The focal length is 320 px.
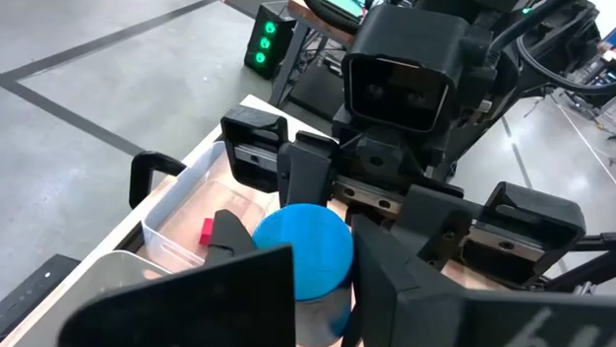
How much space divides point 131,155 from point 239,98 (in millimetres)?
893

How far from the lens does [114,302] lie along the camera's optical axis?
0.039 metres

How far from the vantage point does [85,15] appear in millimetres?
2217

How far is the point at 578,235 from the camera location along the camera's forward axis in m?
0.152

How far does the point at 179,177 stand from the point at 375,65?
1.320 feet

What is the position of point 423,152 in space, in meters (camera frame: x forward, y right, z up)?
(0.179, 0.065, 0.012)

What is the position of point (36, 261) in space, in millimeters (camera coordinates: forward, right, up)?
(1144, -984, -320)

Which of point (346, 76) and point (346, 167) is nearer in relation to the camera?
point (346, 76)

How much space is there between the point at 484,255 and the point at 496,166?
323.8 centimetres

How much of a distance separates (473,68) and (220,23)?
3.189m

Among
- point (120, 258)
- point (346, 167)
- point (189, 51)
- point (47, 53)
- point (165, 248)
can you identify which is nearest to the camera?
point (346, 167)

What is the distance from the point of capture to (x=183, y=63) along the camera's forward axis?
227.1 centimetres

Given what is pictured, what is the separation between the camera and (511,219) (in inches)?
6.64

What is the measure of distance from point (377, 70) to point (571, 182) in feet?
13.736

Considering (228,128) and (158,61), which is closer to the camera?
(228,128)

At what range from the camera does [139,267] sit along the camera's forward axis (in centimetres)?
34.8

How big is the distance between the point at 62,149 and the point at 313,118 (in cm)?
123.4

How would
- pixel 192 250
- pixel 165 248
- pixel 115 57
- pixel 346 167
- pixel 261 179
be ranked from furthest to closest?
pixel 115 57 > pixel 192 250 > pixel 165 248 > pixel 261 179 > pixel 346 167

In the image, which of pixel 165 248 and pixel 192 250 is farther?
pixel 192 250

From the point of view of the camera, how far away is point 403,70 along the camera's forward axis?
145 mm

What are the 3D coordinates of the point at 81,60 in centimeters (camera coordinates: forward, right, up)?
(190.0, -135.6, 67.4)

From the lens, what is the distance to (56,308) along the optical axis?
29.1 cm

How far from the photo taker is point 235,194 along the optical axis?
54.8 cm
